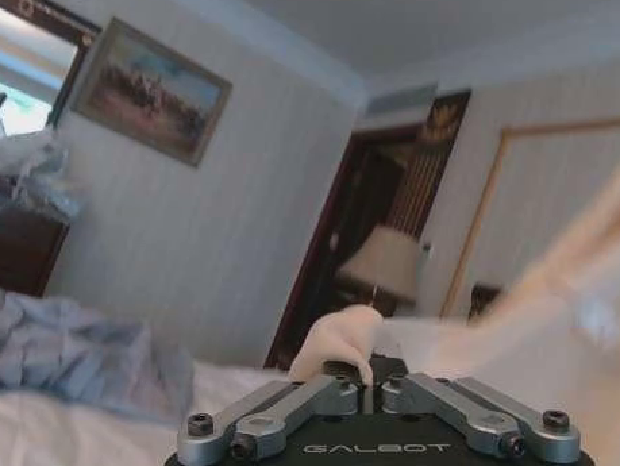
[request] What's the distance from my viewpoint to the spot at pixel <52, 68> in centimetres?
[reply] Estimated at 305 cm.
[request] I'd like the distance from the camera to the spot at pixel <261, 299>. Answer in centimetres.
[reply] It's 378 cm away.
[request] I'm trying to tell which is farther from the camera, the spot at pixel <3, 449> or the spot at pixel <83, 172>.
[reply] The spot at pixel <83, 172> is more distant.
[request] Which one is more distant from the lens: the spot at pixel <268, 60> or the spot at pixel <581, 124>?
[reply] The spot at pixel <268, 60>.
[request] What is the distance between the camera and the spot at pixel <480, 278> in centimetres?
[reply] About 241 cm.
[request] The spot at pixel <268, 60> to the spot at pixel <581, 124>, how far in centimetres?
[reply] About 215 cm, straight-line.
